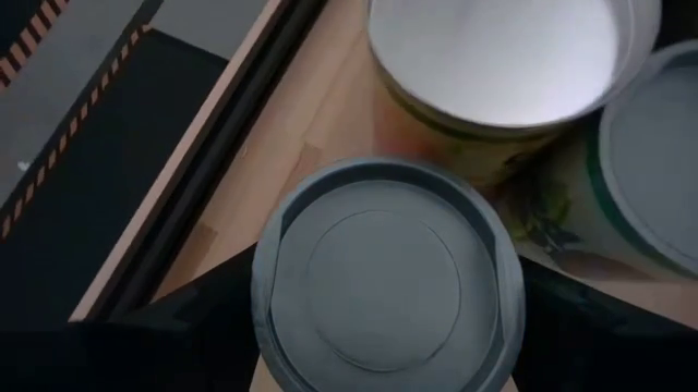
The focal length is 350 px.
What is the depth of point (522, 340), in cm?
8.1
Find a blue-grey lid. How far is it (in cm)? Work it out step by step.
Location: (388, 282)
Edge pixels: (253, 276), (520, 274)
Size in pixels = √((520 - 253)² + (276 - 274)²) = 267 px
Actual size ≈ 6.2 cm
Distance from the camera = focal length × actual size / size in pixels = 350 × 6.2 / 267 = 8.1 cm
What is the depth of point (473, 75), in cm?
7.9
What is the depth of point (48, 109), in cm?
110.6
